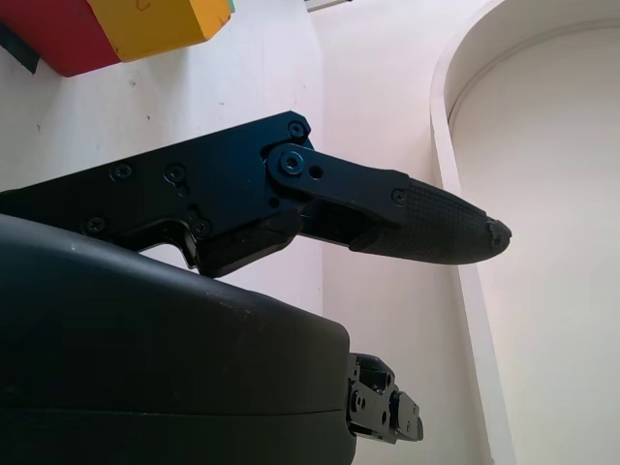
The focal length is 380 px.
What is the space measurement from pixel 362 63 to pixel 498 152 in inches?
17.59

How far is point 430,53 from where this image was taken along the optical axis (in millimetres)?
1085

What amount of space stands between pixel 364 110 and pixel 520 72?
0.48 meters

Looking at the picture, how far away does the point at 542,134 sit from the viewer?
0.97 metres

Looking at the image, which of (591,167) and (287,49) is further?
(591,167)

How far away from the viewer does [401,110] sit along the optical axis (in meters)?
1.01

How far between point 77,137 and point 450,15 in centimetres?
121.3

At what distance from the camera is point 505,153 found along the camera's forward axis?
97.8cm

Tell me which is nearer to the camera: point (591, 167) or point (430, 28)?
point (591, 167)

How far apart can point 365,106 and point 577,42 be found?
2.075 ft

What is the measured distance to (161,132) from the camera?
0.30m

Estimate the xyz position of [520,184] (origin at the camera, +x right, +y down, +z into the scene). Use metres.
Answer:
(0.491, -0.118, 0.918)

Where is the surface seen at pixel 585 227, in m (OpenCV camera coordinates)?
(0.578, -0.013, 0.816)

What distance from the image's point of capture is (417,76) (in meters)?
1.06

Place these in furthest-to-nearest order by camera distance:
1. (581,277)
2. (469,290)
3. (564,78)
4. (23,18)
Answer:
(564,78), (581,277), (469,290), (23,18)

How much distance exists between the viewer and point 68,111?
0.21 m

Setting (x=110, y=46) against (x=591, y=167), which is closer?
(x=110, y=46)

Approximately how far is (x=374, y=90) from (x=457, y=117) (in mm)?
258

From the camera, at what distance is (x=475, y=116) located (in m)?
1.07

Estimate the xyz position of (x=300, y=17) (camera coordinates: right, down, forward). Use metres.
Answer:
(-0.037, -0.461, 0.809)

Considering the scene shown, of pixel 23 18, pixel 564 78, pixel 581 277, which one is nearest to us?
pixel 23 18

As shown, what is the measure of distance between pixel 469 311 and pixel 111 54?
2.017 feet

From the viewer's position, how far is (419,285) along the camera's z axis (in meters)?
0.79
